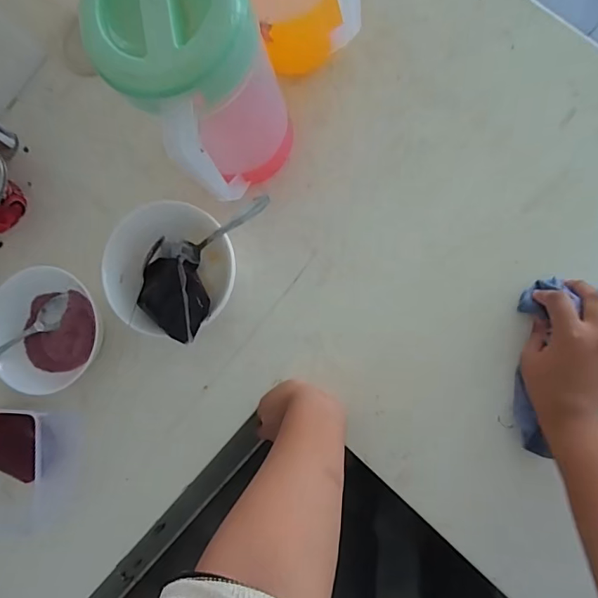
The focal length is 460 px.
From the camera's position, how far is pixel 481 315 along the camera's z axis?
506 mm

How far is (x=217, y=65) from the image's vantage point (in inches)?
14.32

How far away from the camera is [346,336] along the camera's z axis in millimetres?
518

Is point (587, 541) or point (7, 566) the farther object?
point (7, 566)

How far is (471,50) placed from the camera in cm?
53.5

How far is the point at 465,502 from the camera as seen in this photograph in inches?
18.95

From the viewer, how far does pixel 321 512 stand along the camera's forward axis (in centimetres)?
33.1

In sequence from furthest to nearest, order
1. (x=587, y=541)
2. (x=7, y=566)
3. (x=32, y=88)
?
(x=32, y=88) → (x=7, y=566) → (x=587, y=541)

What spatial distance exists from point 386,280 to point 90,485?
1.389ft

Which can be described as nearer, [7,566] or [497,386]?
[497,386]

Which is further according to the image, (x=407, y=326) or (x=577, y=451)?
(x=407, y=326)

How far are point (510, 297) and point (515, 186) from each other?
4.76 inches

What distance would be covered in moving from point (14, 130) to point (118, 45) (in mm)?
381

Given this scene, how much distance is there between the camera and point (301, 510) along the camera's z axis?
0.324 m

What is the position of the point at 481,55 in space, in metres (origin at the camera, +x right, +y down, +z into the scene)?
(0.202, -0.267, 0.531)

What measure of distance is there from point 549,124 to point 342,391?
367 millimetres

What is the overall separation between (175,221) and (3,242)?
25.1 centimetres

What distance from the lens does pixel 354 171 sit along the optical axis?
21.08 inches

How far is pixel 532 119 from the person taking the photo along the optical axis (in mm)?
512

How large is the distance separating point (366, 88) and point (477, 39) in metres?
0.132

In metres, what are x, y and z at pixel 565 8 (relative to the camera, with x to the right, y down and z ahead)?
(0.682, -0.733, 1.229)

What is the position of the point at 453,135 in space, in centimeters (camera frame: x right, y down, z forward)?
(17.3, -17.9, 52.6)

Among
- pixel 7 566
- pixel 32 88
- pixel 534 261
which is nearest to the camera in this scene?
pixel 534 261
